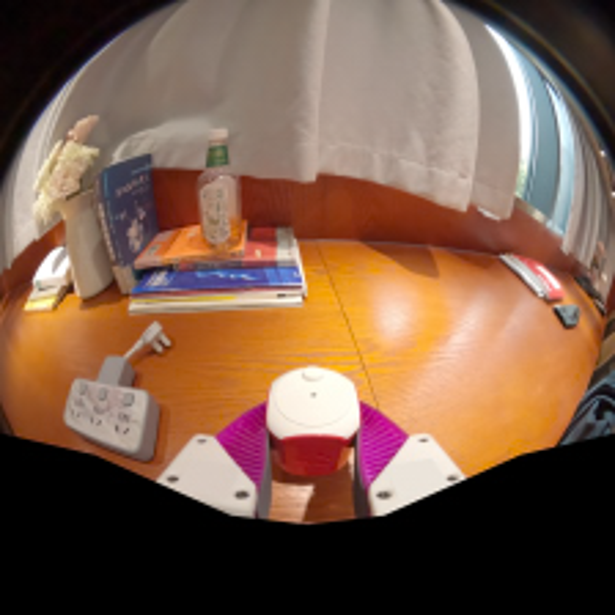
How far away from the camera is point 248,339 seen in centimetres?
30.0

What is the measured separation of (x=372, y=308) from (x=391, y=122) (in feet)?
1.196

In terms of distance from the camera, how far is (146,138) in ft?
0.995

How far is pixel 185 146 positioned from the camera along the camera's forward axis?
1.113 feet

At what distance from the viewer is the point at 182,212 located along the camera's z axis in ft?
1.431

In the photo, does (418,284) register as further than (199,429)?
Yes

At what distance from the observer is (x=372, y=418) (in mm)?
120

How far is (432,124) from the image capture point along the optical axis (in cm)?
28.0

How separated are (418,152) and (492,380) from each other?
398 millimetres

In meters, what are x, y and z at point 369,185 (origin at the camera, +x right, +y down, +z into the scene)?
(0.133, -0.264, 0.464)

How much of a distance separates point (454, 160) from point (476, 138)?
0.075 meters

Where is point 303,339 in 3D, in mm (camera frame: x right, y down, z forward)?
(-6, 41, 307)

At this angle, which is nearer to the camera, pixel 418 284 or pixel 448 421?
pixel 448 421

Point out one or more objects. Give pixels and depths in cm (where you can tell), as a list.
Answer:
- low wooden ledge (385,207): 50.1 cm
- pale white curtain (330,97)
- warm orange-brown wooden desk (385,317): 34.9 cm

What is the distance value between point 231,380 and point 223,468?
0.611 ft

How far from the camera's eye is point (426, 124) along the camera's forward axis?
289mm

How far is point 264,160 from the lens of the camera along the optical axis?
327 millimetres

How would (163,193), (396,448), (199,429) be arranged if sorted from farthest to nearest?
(163,193) > (199,429) > (396,448)
